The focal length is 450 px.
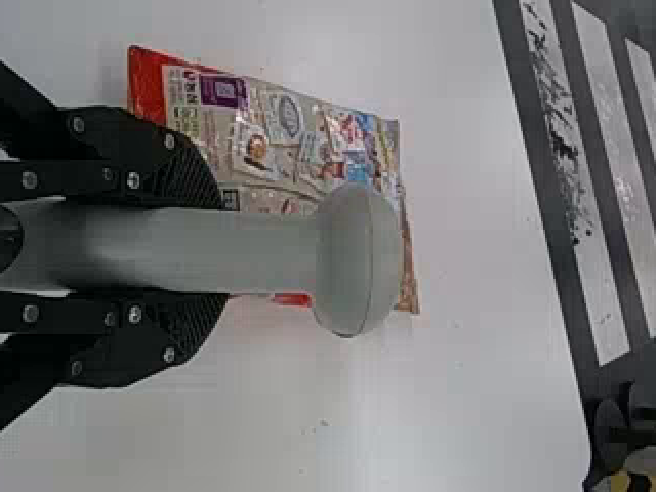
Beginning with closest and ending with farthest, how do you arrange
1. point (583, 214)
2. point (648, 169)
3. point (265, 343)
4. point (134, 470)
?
point (134, 470)
point (265, 343)
point (583, 214)
point (648, 169)

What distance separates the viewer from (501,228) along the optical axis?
50.5cm

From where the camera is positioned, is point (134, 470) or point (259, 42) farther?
point (259, 42)

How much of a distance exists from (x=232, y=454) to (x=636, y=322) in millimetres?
2875

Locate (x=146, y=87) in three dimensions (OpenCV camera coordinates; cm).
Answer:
(-10.9, -9.6, 27.6)

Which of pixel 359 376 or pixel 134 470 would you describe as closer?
pixel 134 470

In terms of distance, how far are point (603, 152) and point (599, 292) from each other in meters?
0.966

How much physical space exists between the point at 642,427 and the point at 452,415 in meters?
2.460

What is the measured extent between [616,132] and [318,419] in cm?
330.8

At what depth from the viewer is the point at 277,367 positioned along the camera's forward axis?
318 millimetres

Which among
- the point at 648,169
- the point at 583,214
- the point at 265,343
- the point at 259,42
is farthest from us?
the point at 648,169

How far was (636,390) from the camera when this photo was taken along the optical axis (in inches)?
88.85

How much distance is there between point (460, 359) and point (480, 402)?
0.166ft

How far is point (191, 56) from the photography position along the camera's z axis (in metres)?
0.329

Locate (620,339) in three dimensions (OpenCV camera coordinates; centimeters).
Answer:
(158.6, 50.9, 228.6)

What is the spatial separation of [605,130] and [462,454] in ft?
9.914

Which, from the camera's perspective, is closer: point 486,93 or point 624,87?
point 486,93

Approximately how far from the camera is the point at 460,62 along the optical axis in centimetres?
52.8

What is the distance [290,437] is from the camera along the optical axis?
31.3 cm

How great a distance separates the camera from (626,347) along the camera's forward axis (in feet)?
7.585

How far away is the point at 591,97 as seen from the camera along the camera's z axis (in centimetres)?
269.7

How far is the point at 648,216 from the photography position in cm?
290.8

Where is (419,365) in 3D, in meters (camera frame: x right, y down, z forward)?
(0.082, 0.108, 0.394)
